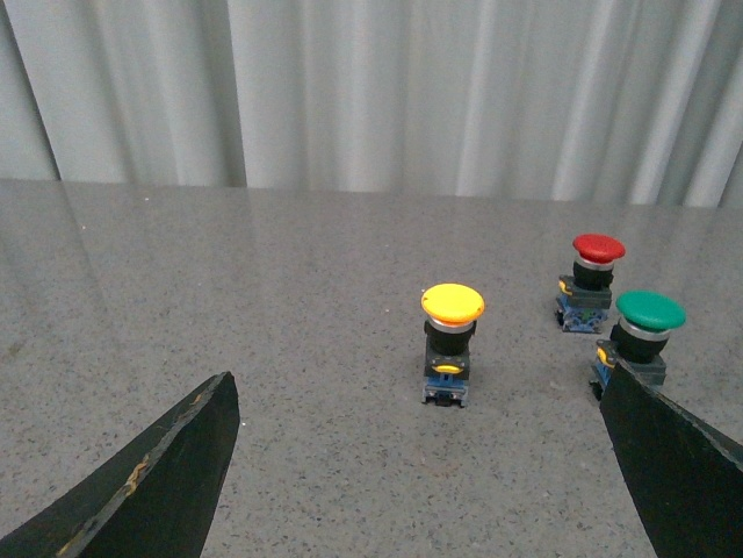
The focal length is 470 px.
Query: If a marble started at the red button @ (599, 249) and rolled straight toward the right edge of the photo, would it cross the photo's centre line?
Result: No
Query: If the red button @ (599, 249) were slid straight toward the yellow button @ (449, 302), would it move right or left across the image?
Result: Left
